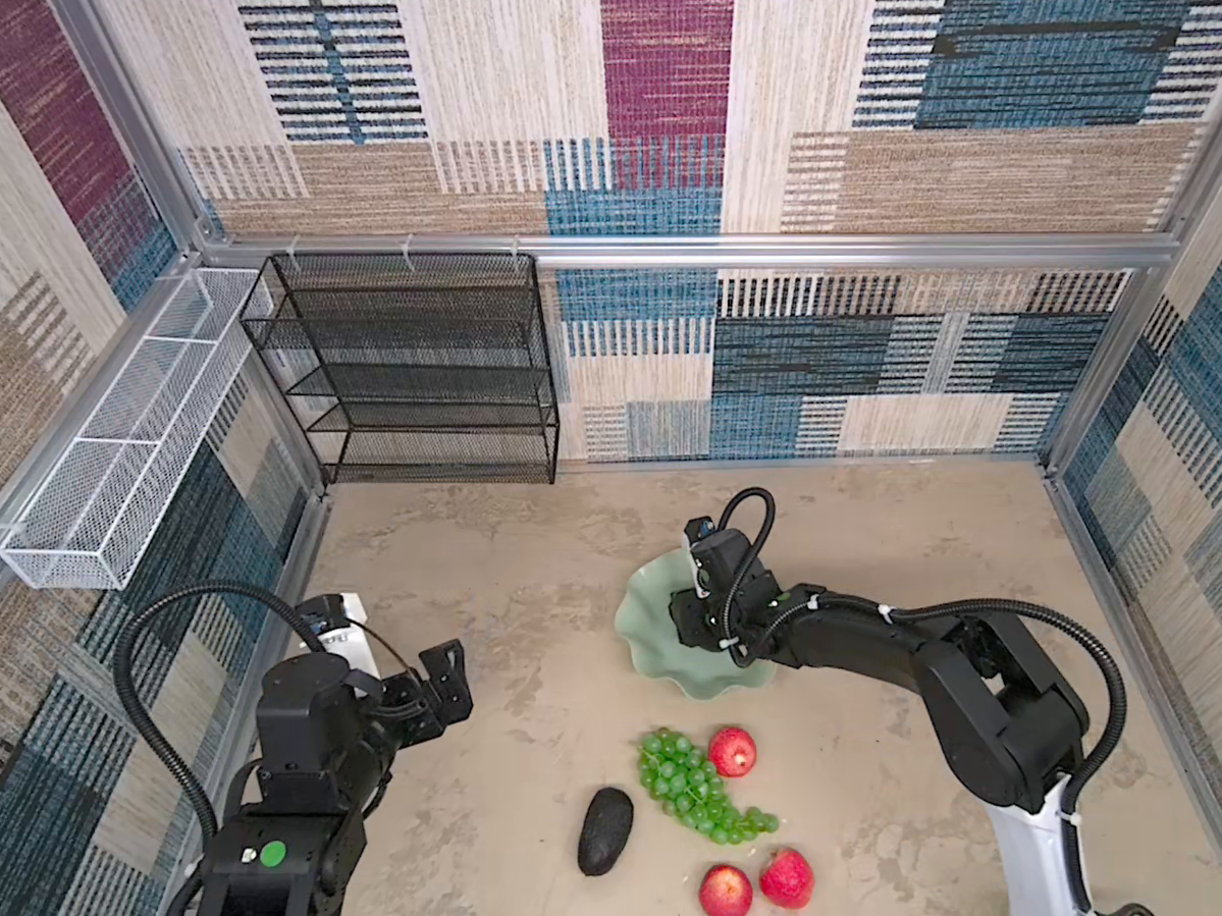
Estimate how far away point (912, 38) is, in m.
0.797
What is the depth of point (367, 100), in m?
0.832
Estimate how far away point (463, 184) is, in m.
0.914
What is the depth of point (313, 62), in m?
0.804
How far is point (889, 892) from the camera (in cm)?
82.9
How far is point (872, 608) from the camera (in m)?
0.667
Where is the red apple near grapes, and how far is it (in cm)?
(733, 751), 88.0 cm
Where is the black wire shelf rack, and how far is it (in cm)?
(395, 368), 112.2 cm
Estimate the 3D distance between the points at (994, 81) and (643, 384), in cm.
57.1
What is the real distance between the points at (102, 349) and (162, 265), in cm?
16.4
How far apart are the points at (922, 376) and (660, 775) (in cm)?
71.4
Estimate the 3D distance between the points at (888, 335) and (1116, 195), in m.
0.310
